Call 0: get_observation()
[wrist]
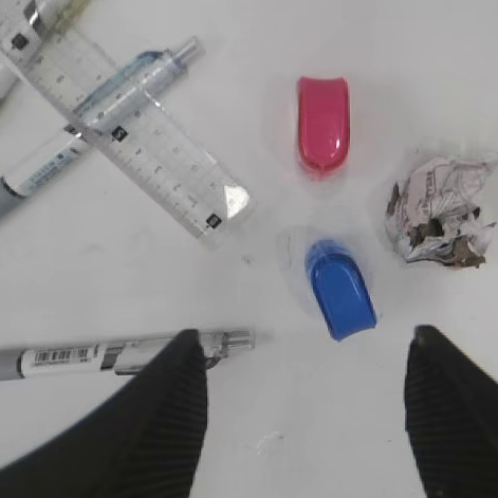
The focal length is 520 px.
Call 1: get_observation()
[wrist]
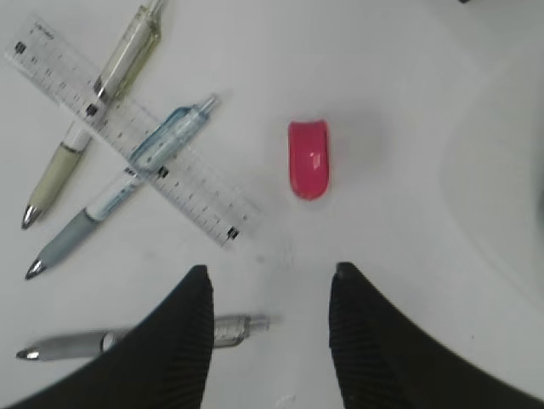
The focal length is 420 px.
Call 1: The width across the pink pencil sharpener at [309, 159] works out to 1.9 centimetres.
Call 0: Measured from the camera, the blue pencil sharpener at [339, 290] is 19.0 centimetres away.
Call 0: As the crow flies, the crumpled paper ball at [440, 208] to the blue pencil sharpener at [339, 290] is 4.8 centimetres.
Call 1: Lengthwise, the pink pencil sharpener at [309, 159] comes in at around 3.8 centimetres.
